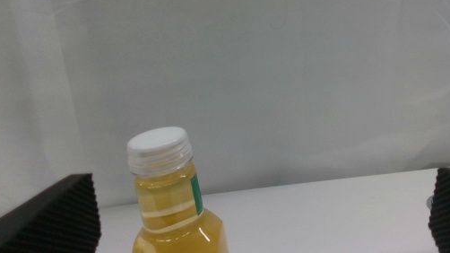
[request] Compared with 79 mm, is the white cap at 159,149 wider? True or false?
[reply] false
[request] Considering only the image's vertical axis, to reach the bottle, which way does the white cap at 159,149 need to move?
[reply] down
